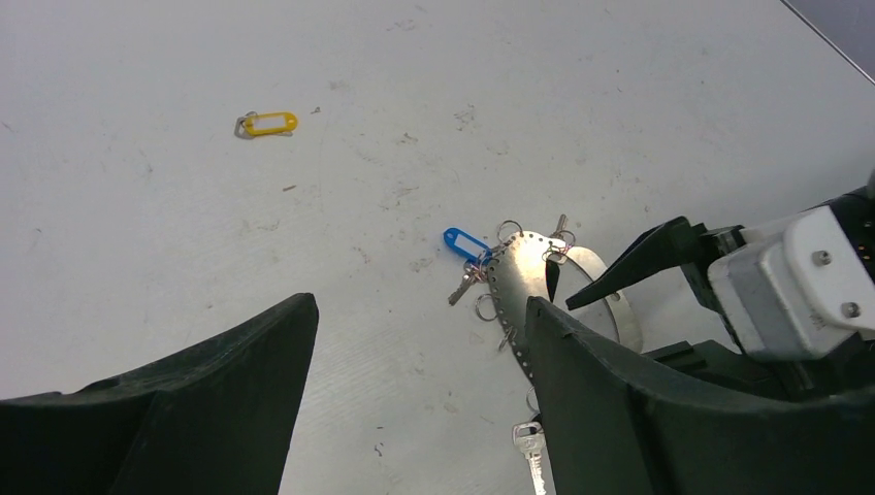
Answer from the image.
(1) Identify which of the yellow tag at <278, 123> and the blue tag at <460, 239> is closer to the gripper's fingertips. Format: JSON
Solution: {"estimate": "blue tag"}
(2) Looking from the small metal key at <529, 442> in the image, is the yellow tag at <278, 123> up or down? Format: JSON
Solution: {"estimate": "up"}
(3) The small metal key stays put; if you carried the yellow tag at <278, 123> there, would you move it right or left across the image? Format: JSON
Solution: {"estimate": "right"}
